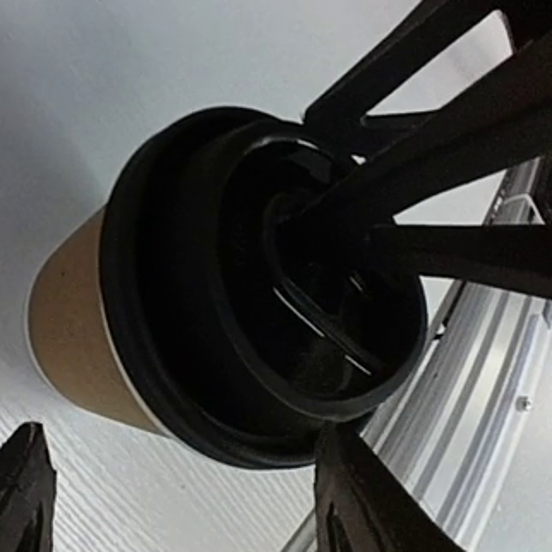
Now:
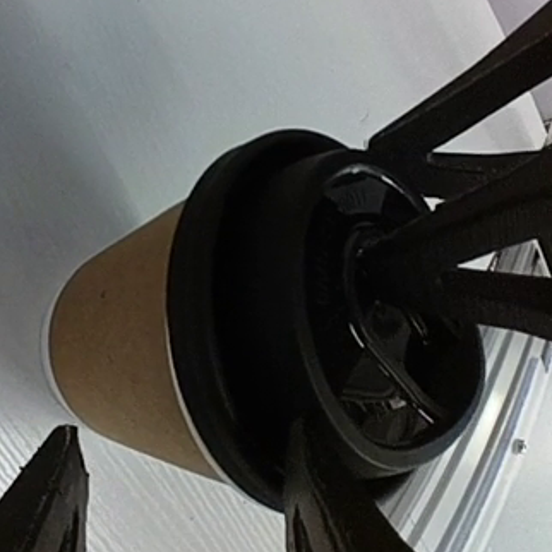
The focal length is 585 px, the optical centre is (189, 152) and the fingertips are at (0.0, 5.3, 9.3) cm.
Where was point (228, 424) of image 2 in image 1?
[163, 386]
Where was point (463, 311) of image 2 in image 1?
[398, 264]
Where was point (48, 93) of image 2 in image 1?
[18, 93]
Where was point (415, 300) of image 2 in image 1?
[350, 259]
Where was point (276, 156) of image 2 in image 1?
[197, 135]
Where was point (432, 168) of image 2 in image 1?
[367, 131]
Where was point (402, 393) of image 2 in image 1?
[335, 347]
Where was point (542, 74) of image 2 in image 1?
[459, 30]
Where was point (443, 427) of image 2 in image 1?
[381, 378]
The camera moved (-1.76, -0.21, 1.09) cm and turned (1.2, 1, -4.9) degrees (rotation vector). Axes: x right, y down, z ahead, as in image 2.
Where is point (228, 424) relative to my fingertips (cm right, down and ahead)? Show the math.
In image 1: (163, 386)
Lens distortion: significant, but it mostly cancels in the depth
Without the rotation = (163, 386) rotated by (-1.2, -1, 4.9) degrees = (132, 397)
Disparity in x = 132 - 228 = -96 px
Pixels from centre = 132 - 189 = -57 px
Depth = (focal length × move right - pixels from centre × move ahead) / disparity = (585 × (-1.76) - (-57) × 1.09) / (-96) = (-1029.6 - (-62.13)) / (-96) = -967.47 / (-96) = 10.1 cm
Right of the camera ≈ 0.7 cm
Down from the camera ≈ 5.1 cm
From the fingertips = (right, down, depth) - fingertips = (0.7, 5.1, 10.1) - (0.0, 5.3, 9.3) = (0.7, -0.2, 0.8) cm
Would the fingertips close on that exact spot? maybe
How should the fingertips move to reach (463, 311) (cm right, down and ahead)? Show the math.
In image 1: (398, 264)
Lens distortion: too large to triangulate
Estimated depth ≈ 10.7 cm
Right of the camera ≈ 5.6 cm
Down from the camera ≈ 3.2 cm
From the fingertips = (right, down, depth) - fingertips = (5.6, 3.2, 10.7) - (0.0, 5.3, 9.3) = (5.6, -2.1, 1.4) cm
Would the fingertips close on that exact spot? no
